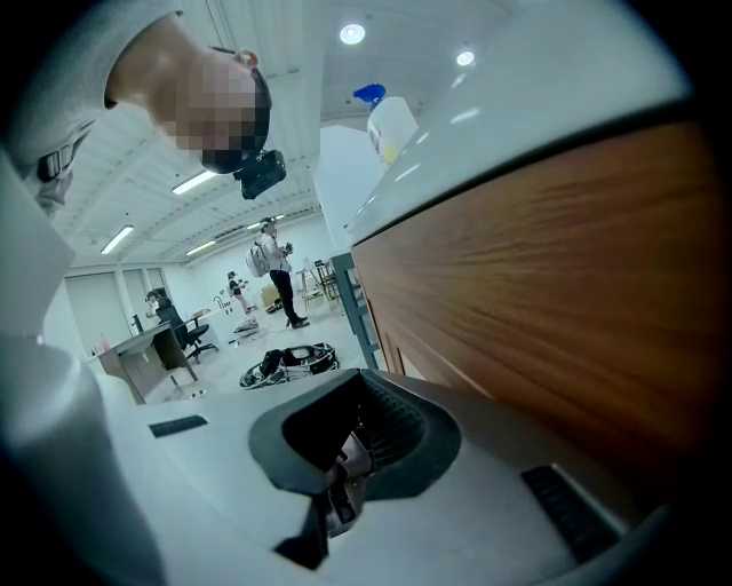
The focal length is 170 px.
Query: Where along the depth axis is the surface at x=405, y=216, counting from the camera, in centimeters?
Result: 7.7 centimeters.
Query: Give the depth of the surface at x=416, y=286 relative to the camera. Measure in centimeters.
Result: 8.7 centimeters.
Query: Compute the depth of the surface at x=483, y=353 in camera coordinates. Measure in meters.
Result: 0.051 meters.
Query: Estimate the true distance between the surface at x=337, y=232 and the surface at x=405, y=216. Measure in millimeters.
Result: 2922 millimeters.
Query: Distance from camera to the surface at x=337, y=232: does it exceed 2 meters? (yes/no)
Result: Yes.
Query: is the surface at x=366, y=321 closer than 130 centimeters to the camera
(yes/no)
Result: Yes.
